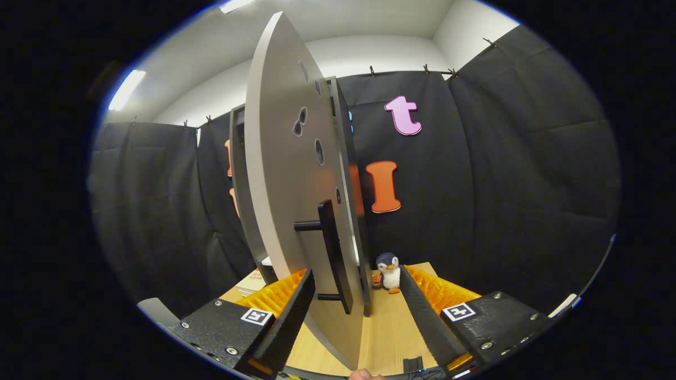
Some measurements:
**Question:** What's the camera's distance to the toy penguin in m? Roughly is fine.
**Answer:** 0.65 meters

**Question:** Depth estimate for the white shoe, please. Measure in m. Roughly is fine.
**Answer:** no white shoe visible

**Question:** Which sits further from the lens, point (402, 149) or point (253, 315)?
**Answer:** point (402, 149)

